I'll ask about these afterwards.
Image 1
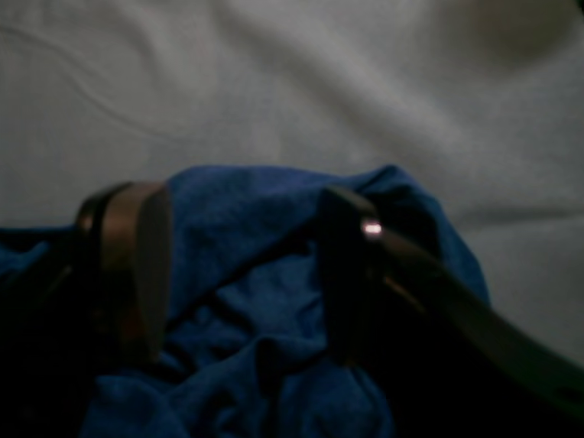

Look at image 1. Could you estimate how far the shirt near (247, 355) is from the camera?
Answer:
About 18.9 cm from the camera.
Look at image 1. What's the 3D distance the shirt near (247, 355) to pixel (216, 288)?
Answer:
That's roughly 4.1 cm.
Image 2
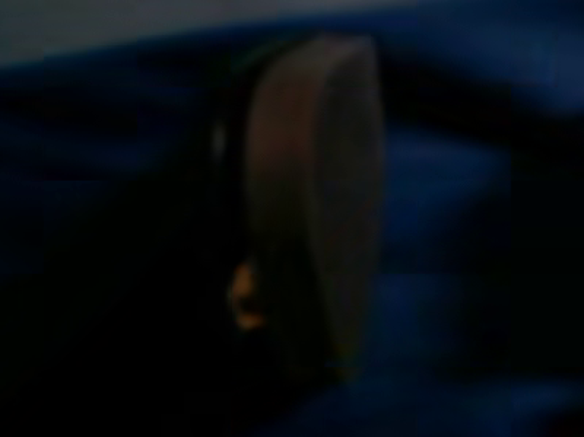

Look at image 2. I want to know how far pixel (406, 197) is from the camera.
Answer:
The camera is 11.8 cm from pixel (406, 197).
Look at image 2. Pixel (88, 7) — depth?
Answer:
14.7 cm or so.
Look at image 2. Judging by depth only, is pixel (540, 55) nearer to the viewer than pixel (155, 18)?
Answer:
yes
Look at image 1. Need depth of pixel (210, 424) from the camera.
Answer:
Maybe 18.1 cm.
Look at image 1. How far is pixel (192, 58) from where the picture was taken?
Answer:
That's 28.1 cm.
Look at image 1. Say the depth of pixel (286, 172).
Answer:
About 23.3 cm.
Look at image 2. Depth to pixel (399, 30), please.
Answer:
12.1 cm.
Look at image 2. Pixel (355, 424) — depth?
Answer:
12.1 cm, roughly.
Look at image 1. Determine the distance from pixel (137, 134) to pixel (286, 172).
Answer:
roughly 10.7 cm
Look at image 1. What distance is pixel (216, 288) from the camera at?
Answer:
21.4 cm.
